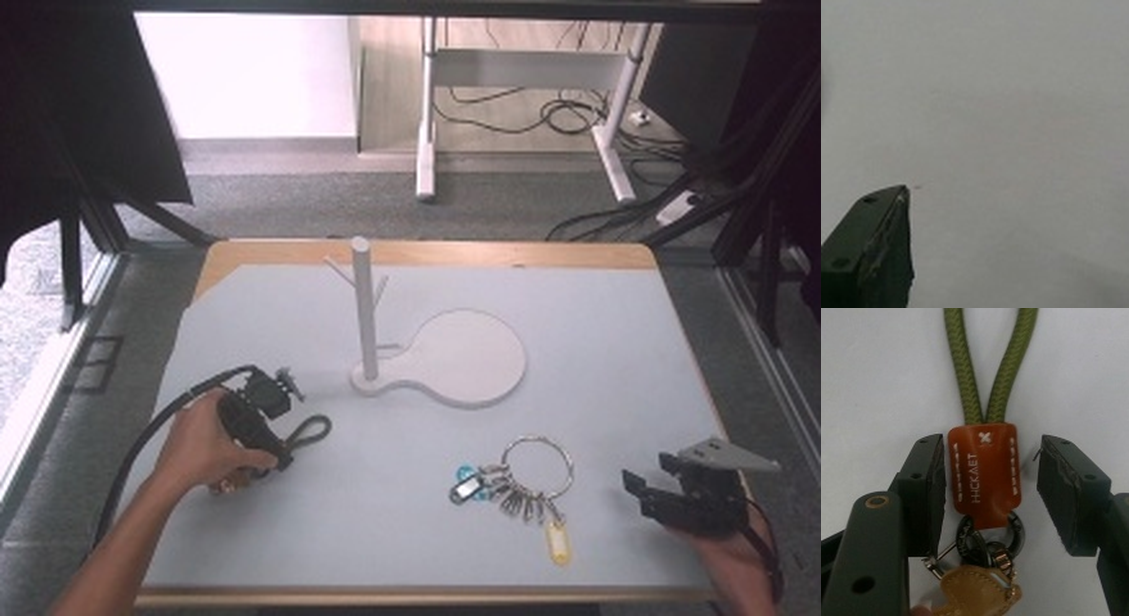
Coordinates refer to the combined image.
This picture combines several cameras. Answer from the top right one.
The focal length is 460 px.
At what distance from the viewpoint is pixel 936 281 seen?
12.3 centimetres

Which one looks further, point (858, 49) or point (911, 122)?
point (858, 49)

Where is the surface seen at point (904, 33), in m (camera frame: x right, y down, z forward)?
(-0.026, -0.046, 0.181)

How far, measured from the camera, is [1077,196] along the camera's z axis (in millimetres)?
136

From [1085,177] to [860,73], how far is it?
3.46 inches

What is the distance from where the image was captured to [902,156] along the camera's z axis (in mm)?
148

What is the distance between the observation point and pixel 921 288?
0.12m

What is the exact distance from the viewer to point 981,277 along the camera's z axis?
123 millimetres

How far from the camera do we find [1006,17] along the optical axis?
0.601ft

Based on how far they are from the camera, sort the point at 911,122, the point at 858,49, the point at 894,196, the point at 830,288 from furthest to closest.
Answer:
the point at 858,49 > the point at 911,122 > the point at 894,196 > the point at 830,288

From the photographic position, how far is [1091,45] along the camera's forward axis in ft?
0.57

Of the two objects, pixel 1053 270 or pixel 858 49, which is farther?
pixel 858 49

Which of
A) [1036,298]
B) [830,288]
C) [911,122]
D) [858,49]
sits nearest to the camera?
[830,288]

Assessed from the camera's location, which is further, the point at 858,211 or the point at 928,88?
the point at 928,88

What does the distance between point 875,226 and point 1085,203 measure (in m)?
0.07

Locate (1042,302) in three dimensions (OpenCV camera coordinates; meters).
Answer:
(0.018, 0.039, 0.118)

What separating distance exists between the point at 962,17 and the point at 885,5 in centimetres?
3.2

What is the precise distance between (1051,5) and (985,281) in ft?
0.38

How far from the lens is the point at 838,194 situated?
0.14 meters

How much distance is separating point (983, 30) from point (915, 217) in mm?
82

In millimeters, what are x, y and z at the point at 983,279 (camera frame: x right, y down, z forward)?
(2, 34, 123)

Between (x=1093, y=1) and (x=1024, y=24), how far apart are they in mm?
31

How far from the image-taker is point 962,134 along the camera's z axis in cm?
15.1
